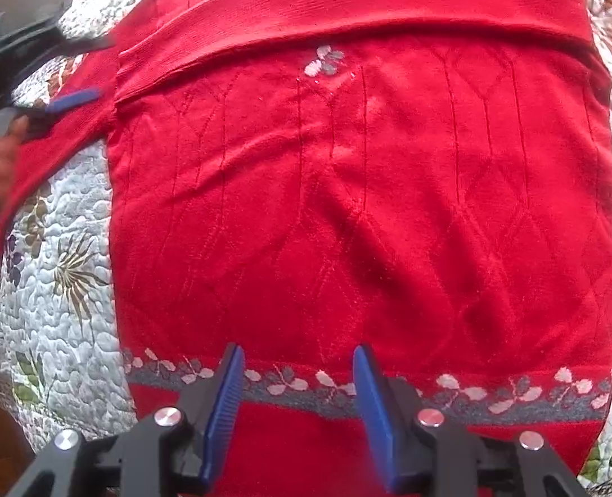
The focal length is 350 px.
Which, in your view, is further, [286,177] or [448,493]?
[286,177]

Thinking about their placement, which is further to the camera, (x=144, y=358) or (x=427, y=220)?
(x=144, y=358)

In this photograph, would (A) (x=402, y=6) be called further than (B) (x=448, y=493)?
Yes

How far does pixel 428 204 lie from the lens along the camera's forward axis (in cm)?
18.3

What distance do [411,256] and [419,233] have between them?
0.013m

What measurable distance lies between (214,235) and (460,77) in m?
0.195

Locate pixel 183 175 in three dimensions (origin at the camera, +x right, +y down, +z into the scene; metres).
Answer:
(-0.091, -0.056, 0.242)

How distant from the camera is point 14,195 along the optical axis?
313 millimetres

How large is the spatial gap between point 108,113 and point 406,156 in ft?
0.912

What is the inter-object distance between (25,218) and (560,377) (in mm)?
517

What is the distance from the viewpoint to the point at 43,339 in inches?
11.50

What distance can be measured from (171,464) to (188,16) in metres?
0.343

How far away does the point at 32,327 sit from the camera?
29.7 cm

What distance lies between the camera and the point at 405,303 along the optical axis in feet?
0.602

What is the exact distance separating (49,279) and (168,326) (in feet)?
0.584

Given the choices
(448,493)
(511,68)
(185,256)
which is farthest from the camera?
(185,256)

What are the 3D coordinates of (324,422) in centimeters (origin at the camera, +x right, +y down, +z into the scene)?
(1.2, 11.1, 19.9)

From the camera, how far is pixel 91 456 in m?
0.060

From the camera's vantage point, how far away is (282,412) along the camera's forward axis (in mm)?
210

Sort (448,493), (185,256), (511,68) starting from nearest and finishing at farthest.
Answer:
1. (448,493)
2. (511,68)
3. (185,256)

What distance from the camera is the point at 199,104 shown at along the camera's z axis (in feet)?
0.802

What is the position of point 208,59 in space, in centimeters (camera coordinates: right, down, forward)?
(-7.7, -15.4, 24.1)

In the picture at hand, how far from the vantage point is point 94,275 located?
0.896 ft
